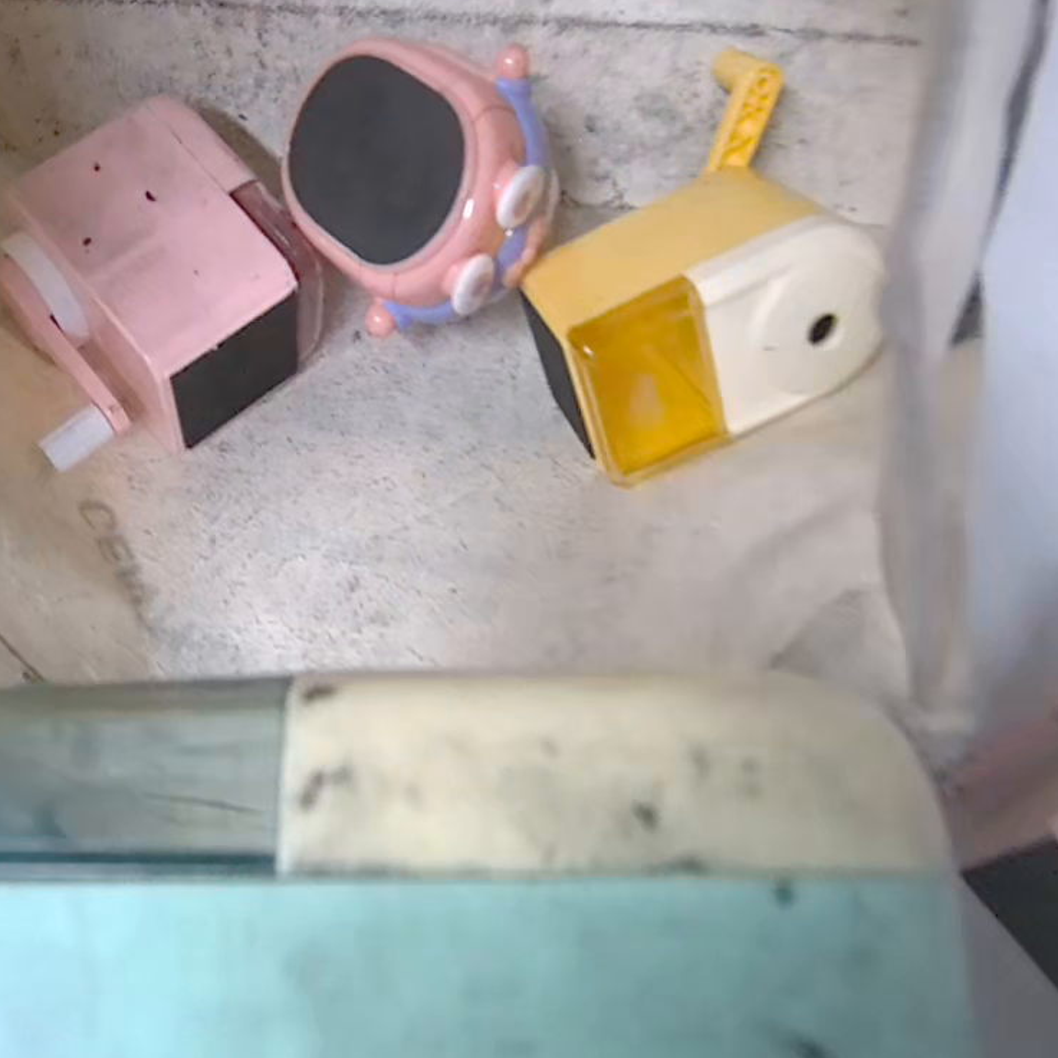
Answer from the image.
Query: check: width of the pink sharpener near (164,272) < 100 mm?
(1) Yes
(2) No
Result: 1
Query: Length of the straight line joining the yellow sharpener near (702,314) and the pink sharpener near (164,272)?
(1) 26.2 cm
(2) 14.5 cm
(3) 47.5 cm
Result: 2
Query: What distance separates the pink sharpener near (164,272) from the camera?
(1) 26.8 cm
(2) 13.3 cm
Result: 1
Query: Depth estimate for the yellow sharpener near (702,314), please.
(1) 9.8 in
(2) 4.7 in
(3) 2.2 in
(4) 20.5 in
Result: 1
